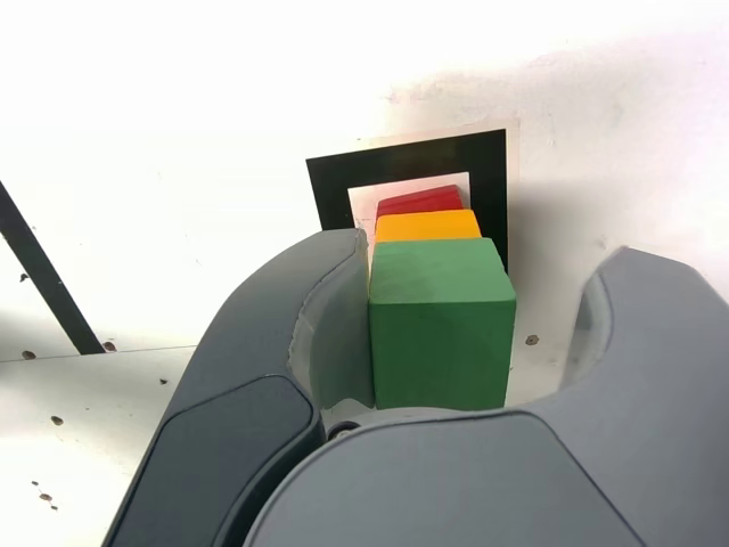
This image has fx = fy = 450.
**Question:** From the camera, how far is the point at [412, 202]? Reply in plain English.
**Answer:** The camera's distance to the point at [412, 202] comes out to 218 mm.

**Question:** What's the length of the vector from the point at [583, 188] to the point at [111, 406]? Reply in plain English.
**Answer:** The distance from the point at [583, 188] to the point at [111, 406] is 349 mm.

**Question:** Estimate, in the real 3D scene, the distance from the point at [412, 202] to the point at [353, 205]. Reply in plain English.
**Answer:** Measured in 3D, the distance from the point at [412, 202] to the point at [353, 205] is 33 mm.

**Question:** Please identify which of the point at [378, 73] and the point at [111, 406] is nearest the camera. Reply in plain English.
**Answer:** From the camera's viewpoint, the closer of the point at [378, 73] and the point at [111, 406] is the point at [378, 73].

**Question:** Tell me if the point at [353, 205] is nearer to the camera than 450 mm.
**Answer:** Yes.

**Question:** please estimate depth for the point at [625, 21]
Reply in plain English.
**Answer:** The point at [625, 21] lies at roughly 183 mm from the camera.

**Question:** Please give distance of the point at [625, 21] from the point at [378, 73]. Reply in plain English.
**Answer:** Going straight from the point at [625, 21] to the point at [378, 73] covers 104 mm.

